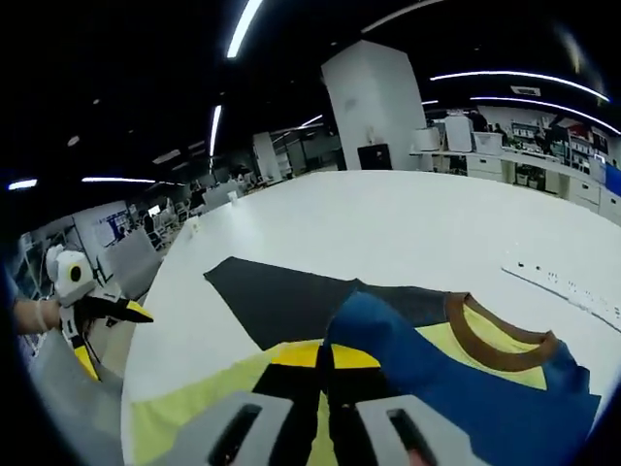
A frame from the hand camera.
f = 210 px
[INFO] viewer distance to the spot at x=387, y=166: 222.8cm
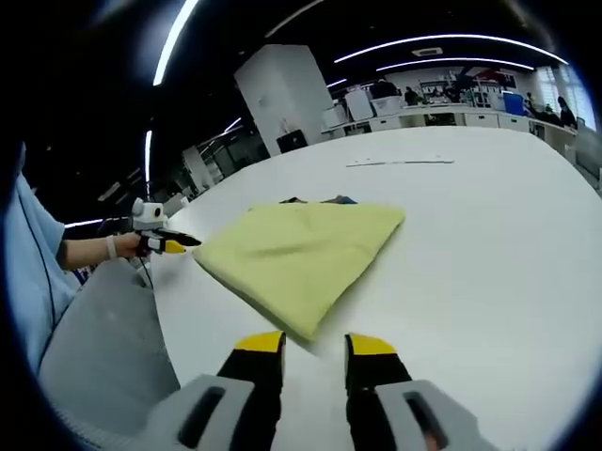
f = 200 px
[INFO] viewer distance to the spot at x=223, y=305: 22.2cm
